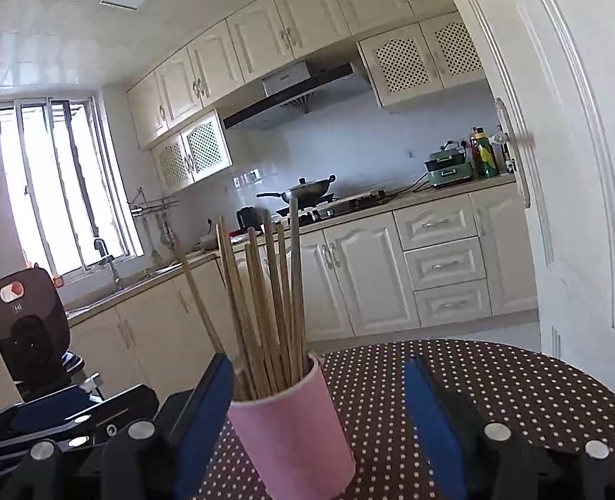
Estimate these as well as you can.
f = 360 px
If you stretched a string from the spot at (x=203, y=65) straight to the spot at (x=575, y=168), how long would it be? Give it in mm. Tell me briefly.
From the spot at (x=203, y=65) to the spot at (x=575, y=168) it is 2375 millimeters.
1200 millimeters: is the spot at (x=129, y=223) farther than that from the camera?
Yes.
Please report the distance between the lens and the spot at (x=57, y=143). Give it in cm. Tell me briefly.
From the viewpoint of this photo, the spot at (x=57, y=143) is 202.0 centimeters away.
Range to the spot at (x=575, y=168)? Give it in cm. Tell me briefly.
From the lens, the spot at (x=575, y=168) is about 41.2 centimeters away.
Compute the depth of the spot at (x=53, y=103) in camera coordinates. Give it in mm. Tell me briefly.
From where the picture was taken, the spot at (x=53, y=103) is about 2004 millimeters away.
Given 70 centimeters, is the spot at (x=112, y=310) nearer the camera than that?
No.
